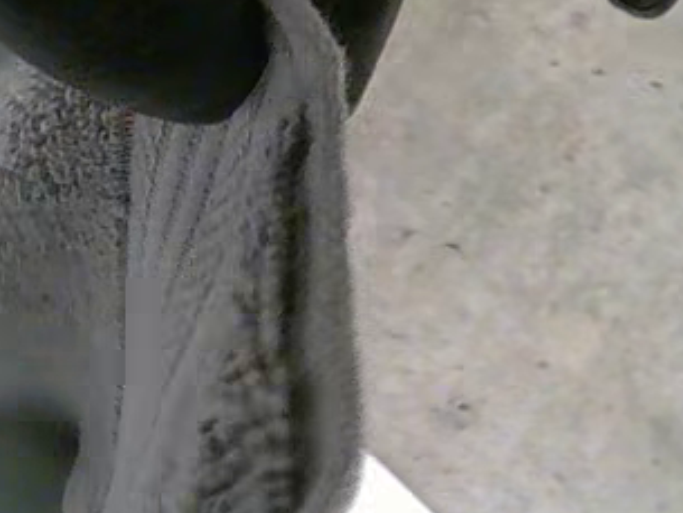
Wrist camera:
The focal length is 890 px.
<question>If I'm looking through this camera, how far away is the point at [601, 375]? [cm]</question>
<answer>around 62.8 cm</answer>
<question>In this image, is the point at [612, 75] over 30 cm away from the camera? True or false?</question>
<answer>true</answer>
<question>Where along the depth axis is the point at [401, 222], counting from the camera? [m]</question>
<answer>around 0.684 m</answer>
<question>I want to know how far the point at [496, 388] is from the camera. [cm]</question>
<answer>around 65.8 cm</answer>
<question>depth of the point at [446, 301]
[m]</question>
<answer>around 0.671 m</answer>
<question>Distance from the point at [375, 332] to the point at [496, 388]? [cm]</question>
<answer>around 10.1 cm</answer>
